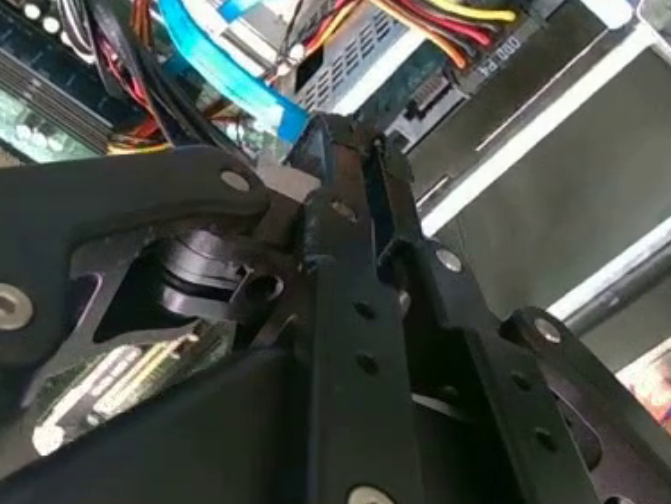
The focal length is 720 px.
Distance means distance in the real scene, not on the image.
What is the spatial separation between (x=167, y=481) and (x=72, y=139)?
292 millimetres

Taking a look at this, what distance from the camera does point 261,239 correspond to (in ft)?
0.36

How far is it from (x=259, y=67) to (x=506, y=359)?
9.75 inches

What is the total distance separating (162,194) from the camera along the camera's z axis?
0.319ft

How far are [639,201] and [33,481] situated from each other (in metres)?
0.20

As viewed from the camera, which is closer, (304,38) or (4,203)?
(4,203)

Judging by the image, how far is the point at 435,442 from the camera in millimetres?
87

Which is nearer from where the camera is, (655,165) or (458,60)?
(458,60)

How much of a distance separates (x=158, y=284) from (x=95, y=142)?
0.24 meters

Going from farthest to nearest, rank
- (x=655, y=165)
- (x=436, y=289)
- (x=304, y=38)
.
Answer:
(x=304, y=38)
(x=655, y=165)
(x=436, y=289)

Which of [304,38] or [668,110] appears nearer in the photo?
[668,110]

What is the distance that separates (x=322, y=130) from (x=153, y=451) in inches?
3.62

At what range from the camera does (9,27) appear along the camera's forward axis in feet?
0.92

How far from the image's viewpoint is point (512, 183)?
0.29 metres

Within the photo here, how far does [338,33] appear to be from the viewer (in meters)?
0.24

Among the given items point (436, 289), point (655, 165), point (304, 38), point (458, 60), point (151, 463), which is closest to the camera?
point (151, 463)

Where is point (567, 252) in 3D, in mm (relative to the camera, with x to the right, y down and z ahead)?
(77, 0, 240)

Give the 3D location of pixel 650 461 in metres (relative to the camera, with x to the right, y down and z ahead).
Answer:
(0.043, 0.029, 0.101)

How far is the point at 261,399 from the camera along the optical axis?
8.0 cm

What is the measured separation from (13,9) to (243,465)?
28.0 cm

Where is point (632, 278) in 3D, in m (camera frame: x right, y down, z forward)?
(0.077, 0.007, 0.188)

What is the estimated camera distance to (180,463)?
67 mm

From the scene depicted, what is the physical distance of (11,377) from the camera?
65 mm
